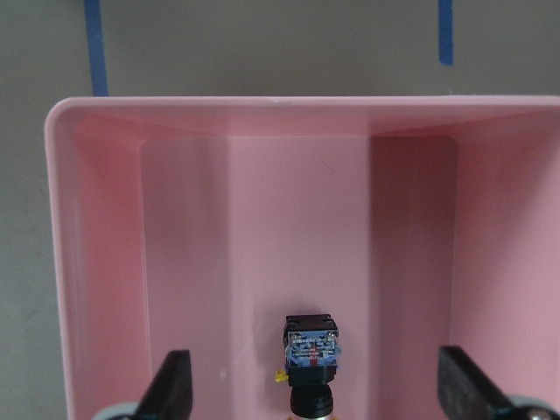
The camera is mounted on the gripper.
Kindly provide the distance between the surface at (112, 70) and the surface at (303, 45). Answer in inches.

~5.0 inches

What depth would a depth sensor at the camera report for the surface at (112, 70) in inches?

~10.4 inches

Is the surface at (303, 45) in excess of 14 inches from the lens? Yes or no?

no

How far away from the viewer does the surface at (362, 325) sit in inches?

~11.4 inches

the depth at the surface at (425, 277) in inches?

~11.3 inches

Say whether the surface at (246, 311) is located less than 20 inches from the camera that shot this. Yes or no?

yes

